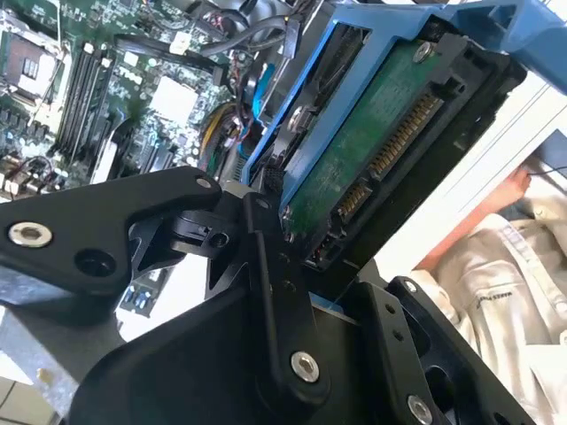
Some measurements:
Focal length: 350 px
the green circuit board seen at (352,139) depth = 0.108 meters
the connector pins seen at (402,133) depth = 0.090 meters
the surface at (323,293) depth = 0.111 meters
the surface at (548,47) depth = 0.074 meters
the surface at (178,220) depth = 0.098 meters
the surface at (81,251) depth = 0.065 meters
